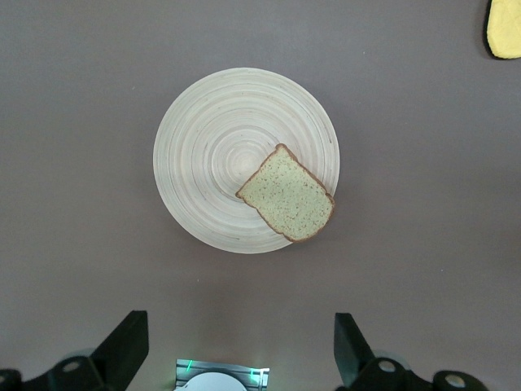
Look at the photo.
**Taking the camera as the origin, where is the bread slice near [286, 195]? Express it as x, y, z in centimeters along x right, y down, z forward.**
(3.9, -0.6, 51.3)

